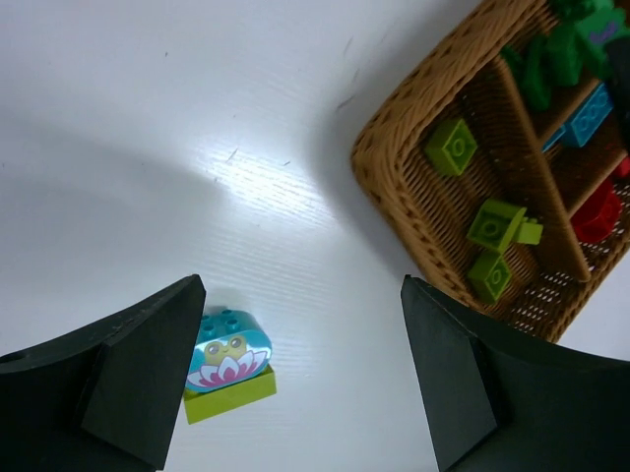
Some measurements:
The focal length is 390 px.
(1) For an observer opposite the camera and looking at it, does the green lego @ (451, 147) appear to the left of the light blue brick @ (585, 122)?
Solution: No.
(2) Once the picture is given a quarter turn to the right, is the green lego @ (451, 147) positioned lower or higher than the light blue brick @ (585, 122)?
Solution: Higher.
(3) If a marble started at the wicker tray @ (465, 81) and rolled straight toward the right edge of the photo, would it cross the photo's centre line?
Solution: No.
